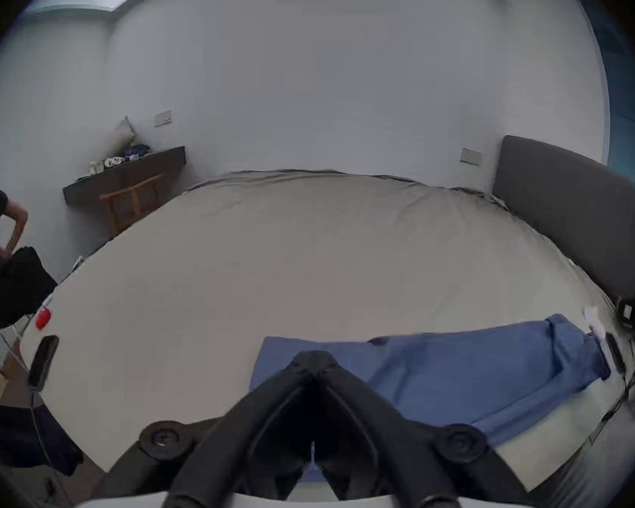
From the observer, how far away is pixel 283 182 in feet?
3.465

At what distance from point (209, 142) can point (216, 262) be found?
4.013ft

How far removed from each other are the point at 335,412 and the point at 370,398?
1.7cm

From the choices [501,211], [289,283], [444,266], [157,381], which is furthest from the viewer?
[501,211]

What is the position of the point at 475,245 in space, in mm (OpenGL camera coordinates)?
(504, 31, -571)

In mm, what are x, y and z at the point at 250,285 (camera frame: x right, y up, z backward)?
(-128, -61, -398)

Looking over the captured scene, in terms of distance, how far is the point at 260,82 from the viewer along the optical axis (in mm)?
1028

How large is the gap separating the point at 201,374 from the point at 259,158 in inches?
53.06

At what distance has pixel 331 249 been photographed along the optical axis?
51.7 cm

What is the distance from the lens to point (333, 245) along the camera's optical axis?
53.6 cm

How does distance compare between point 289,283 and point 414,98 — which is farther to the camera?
point 414,98

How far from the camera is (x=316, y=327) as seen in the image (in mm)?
322

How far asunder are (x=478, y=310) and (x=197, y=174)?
1.726m

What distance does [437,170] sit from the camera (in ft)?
4.071

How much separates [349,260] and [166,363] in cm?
40.7

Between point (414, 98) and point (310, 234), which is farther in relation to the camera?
point (414, 98)

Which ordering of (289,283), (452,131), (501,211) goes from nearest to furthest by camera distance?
(289,283), (501,211), (452,131)

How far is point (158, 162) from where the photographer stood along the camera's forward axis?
1024mm

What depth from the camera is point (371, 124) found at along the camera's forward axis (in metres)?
1.141

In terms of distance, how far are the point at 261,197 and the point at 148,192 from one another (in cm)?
96.9

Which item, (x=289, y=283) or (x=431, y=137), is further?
(x=431, y=137)

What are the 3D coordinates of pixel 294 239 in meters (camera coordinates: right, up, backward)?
(-0.059, 0.037, -0.554)

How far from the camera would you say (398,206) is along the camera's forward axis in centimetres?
81.5
